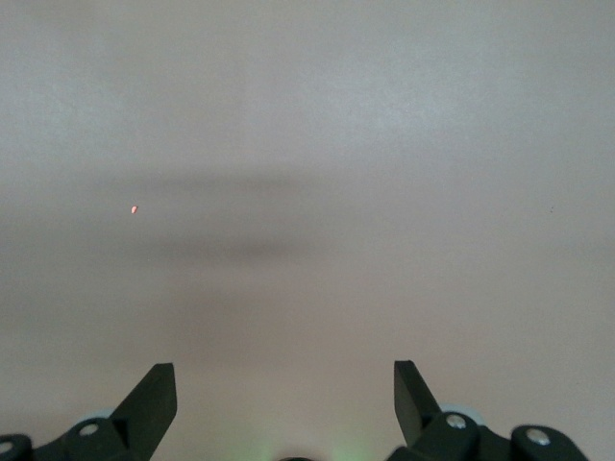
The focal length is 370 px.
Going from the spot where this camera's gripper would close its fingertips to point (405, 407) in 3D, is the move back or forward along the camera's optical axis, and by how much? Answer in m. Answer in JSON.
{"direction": "back", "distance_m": 0.026}

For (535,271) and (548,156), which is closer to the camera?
(548,156)

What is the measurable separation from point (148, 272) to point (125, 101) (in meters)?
0.272

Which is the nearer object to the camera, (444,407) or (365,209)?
(365,209)

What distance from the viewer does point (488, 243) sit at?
23.04 inches

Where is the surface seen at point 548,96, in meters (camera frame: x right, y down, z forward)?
(0.341, -0.194, 0.528)

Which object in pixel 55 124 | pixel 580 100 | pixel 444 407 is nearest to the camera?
pixel 580 100

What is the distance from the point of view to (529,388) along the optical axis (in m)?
0.647

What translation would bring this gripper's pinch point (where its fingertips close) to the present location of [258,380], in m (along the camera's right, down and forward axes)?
(-0.082, 0.208, 0.502)

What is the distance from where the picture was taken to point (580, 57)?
513 mm

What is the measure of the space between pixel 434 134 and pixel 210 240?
0.383 meters

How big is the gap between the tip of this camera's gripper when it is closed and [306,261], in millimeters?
442

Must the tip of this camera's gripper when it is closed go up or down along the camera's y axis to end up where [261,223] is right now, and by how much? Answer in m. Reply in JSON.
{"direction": "up", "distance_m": 0.074}

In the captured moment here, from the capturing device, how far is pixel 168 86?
21.48 inches

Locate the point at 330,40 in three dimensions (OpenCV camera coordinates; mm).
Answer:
(28, -270, 521)

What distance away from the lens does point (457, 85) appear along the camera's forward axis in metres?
0.529

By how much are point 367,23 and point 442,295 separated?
1.407ft

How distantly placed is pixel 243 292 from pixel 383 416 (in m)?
0.344

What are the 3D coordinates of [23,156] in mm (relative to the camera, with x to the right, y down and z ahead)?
(-451, -120, 580)

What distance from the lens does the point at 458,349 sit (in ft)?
2.079

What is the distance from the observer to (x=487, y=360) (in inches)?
25.08

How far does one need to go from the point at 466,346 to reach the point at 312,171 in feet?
1.296

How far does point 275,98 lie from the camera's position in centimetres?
54.4

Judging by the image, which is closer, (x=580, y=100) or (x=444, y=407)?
(x=580, y=100)

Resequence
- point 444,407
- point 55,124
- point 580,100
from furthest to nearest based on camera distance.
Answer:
point 444,407 > point 55,124 > point 580,100

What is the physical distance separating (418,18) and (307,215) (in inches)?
12.56

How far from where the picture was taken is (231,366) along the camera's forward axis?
660 millimetres
